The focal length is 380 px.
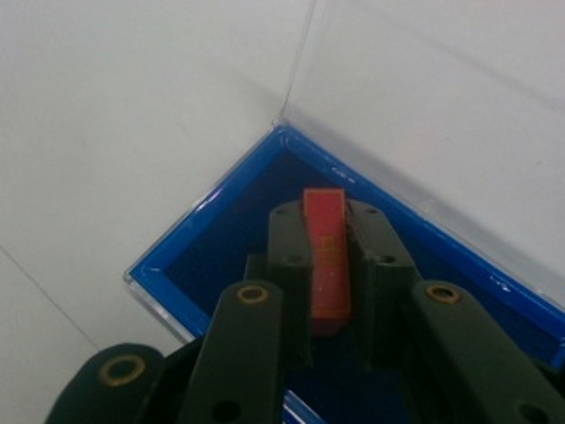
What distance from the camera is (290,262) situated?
80mm

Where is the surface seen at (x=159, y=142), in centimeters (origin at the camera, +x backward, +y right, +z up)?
(-17.2, -5.5, 3.1)

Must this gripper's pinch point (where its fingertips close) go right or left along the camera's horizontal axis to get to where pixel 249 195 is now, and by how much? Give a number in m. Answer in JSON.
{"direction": "left", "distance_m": 0.023}

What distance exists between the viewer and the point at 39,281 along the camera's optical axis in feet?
0.48

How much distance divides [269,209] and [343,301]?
59 millimetres

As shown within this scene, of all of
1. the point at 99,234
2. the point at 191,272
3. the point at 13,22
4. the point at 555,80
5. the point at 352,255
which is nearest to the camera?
the point at 352,255

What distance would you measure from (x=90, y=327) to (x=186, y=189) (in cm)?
6.3

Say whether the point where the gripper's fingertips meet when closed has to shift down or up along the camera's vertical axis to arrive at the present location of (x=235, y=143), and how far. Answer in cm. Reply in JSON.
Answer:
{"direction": "up", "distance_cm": 3.9}

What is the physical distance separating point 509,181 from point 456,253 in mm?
56

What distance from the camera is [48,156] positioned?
0.558ft

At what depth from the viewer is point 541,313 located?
122 mm

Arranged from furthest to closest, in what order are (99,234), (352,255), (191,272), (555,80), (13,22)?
(13,22) → (555,80) → (99,234) → (191,272) → (352,255)

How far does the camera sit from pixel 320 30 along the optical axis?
19.9 centimetres

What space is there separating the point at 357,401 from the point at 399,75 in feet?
0.48

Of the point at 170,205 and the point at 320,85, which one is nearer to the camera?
the point at 170,205

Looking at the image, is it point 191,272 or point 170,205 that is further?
point 170,205

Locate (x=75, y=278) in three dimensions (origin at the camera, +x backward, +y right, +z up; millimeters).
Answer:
(-147, -79, -25)

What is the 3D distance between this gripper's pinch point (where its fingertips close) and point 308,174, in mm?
42

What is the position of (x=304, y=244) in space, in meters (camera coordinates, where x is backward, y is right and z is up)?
(-0.086, 0.005, -0.007)

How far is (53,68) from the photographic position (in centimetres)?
19.1

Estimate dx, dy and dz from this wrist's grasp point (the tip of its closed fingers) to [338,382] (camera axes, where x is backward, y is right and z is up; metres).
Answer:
(-0.005, 0.006, -0.044)

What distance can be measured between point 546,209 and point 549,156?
2.7 centimetres

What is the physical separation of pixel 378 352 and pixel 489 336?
2.4 cm

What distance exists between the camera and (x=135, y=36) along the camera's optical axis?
199 millimetres

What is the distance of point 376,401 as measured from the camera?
0.376 ft

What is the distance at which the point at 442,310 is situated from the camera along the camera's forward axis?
0.07 meters

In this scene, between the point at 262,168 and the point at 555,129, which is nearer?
the point at 262,168
